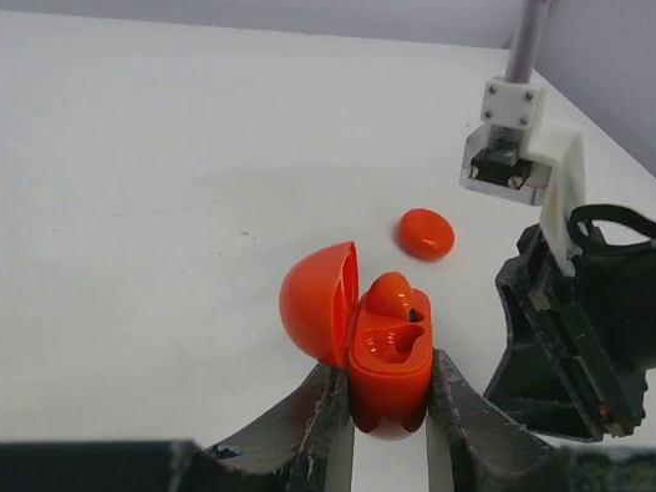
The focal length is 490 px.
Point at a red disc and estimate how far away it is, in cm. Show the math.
Pixel: (425, 231)
Opposite edges: (398, 225), (454, 244)
Size in pixels = √((454 - 398)² + (244 - 225)²) = 59 px
Physical size ≈ 4.9 cm
Depth = focal length · physical size / size in pixels = 490 · 4.9 / 59 = 40.7 cm
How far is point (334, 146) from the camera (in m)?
0.459
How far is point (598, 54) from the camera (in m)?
0.760
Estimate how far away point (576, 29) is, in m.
0.777
